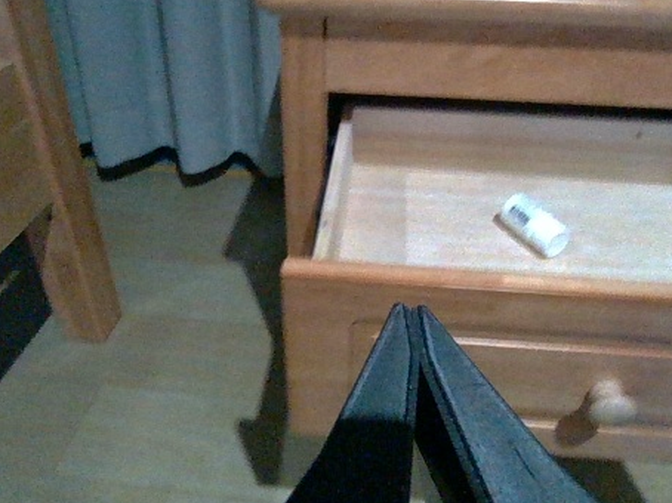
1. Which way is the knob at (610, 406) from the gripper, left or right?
Hmm, right.
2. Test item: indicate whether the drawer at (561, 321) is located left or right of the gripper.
The answer is right.
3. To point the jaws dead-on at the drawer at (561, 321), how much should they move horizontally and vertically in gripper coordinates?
The gripper should go 9.8 cm to the right and 13.2 cm down.
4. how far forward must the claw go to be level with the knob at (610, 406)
Around 13.9 cm to go.
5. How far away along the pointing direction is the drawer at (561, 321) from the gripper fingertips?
Roughly 15.2 cm ahead of the tips.
